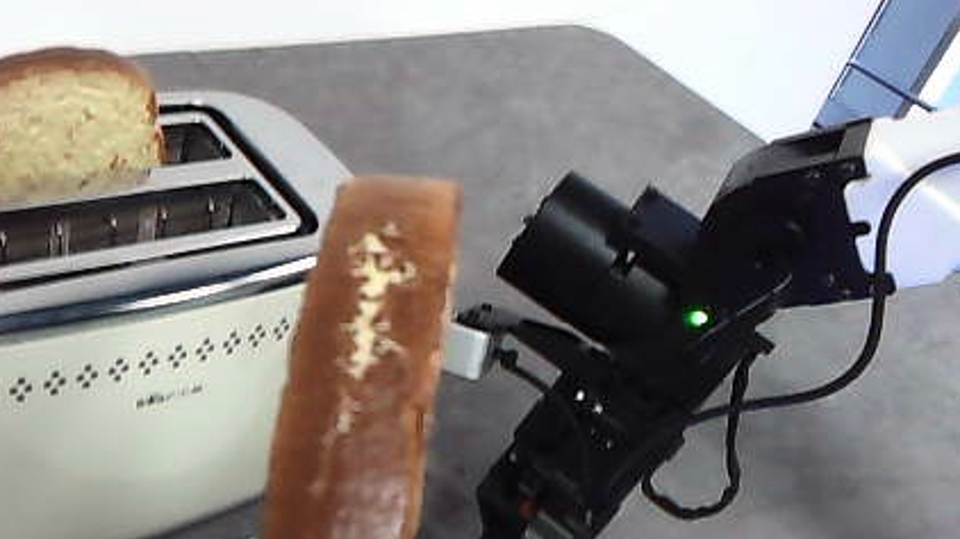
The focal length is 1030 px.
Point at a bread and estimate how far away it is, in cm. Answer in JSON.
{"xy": [37, 126], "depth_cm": 45.4}
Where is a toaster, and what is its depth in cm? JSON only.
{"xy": [48, 380], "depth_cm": 40.9}
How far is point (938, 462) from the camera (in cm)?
74.7
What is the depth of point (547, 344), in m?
0.48
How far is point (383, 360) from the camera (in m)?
0.11
